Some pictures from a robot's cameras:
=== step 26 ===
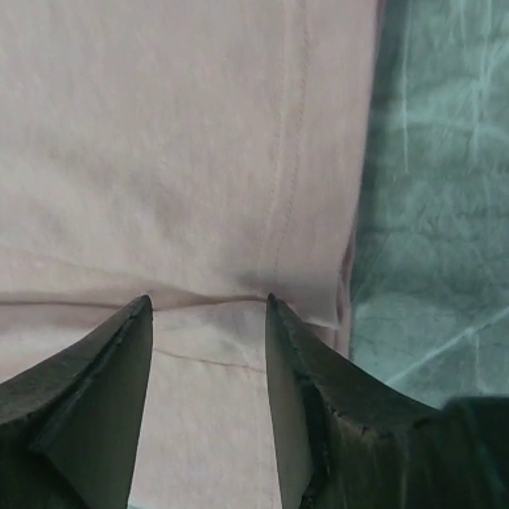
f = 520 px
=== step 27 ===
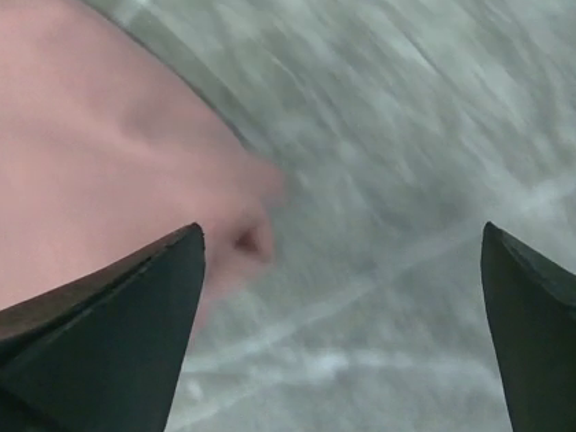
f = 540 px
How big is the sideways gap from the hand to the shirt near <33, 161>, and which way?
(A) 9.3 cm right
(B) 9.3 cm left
B
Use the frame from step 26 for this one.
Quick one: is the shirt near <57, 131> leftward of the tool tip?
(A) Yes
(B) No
A
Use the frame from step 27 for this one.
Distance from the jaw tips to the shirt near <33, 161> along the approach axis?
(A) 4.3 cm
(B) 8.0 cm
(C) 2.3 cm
C
